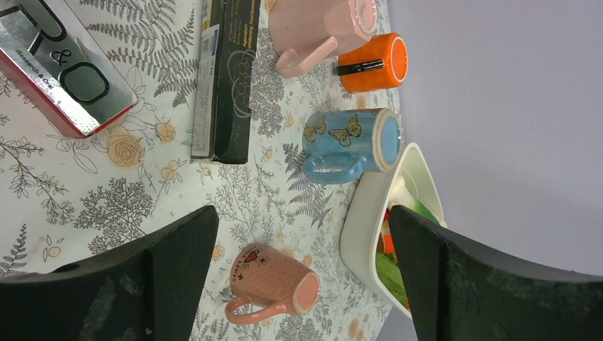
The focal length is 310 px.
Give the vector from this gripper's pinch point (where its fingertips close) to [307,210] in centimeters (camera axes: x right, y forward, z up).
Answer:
(0.5, 31.1, -3.6)

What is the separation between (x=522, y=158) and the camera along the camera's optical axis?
608 mm

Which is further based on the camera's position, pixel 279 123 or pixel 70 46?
pixel 279 123

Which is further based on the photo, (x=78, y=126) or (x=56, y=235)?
(x=56, y=235)

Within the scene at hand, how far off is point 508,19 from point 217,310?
2.141 feet

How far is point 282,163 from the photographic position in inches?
16.23

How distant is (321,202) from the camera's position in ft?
1.602

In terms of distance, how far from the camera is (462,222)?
2.416 ft

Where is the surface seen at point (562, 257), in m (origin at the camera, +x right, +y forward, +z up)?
(0.539, 0.634, -0.174)

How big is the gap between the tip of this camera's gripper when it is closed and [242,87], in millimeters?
184

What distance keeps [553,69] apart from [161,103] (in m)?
0.624

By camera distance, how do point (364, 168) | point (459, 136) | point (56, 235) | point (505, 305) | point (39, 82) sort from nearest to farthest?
point (505, 305) → point (39, 82) → point (56, 235) → point (364, 168) → point (459, 136)

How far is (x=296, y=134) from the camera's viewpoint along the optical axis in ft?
1.409

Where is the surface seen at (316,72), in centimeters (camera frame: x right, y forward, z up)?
(1.8, 45.7, 15.1)

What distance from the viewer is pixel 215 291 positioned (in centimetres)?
33.9

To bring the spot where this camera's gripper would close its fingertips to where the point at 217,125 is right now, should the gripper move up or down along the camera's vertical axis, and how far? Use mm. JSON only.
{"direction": "up", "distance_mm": 62}

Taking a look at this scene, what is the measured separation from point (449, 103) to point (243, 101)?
51.6 centimetres

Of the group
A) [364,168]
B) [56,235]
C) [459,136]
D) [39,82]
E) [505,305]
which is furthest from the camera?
[459,136]

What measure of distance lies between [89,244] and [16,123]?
0.326ft

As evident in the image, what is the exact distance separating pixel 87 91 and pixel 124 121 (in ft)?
0.196

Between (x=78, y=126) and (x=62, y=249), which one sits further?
(x=62, y=249)

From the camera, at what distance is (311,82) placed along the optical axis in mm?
449

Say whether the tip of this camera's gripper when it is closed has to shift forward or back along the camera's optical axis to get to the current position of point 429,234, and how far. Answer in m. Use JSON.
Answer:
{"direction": "back", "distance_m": 0.046}

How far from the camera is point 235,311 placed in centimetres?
36.4

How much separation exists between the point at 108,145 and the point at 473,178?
2.263 ft

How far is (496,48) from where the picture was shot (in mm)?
562

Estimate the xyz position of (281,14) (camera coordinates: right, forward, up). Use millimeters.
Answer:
(-28, 365, 191)
